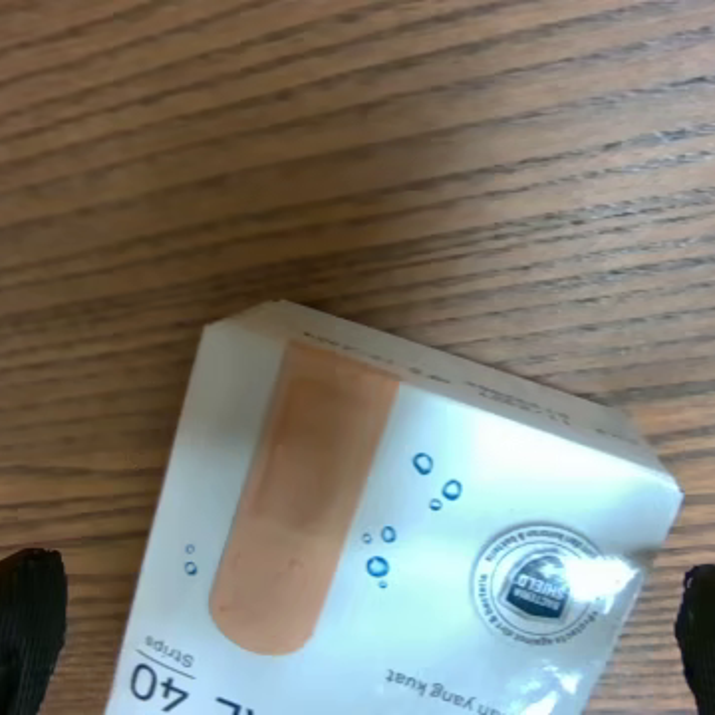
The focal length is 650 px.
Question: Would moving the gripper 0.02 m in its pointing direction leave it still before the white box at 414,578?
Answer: no

